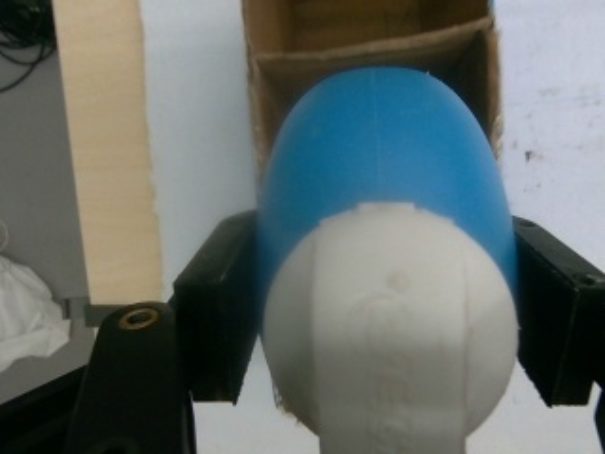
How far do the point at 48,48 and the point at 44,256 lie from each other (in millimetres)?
533

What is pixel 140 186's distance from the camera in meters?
0.373

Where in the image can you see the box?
(369, 36)

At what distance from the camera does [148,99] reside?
36.1cm

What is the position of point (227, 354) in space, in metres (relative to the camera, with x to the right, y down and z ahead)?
(-0.014, 0.024, 0.079)

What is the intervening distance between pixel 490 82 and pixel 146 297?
336 mm

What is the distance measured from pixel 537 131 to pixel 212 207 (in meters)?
0.270

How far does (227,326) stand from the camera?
0.256ft

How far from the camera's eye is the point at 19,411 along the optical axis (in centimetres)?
6.8

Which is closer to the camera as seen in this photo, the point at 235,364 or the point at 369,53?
the point at 235,364

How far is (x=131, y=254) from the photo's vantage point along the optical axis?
1.255 ft

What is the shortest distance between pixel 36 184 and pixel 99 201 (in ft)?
2.941

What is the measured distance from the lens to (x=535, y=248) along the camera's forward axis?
83 mm

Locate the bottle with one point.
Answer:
(384,171)

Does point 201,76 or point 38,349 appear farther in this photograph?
point 38,349

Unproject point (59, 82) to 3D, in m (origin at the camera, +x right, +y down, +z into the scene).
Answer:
(-0.608, -0.364, 1.078)

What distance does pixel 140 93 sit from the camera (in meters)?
0.365

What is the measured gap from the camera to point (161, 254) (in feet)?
1.217

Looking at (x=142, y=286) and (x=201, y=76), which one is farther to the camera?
(x=142, y=286)
